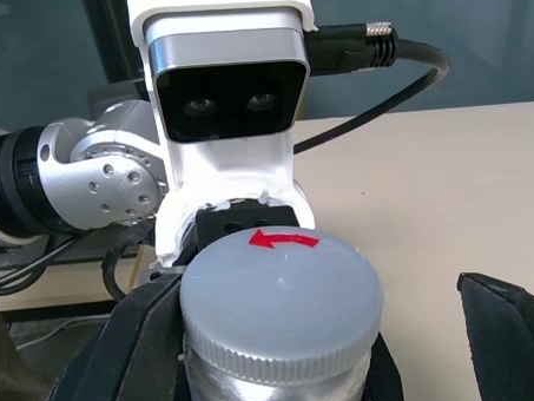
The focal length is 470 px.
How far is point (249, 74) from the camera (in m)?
0.148
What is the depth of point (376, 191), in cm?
51.2
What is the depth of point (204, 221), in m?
0.178
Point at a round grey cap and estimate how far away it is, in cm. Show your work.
Position in the image: (283, 302)
Edge pixels: (182, 304), (381, 304)
Size in pixels = 381 − 182 = 199 px
Physical size ≈ 4.8 cm
Depth = focal length × physical size / size in pixels = 470 × 4.8 / 199 = 11.3 cm
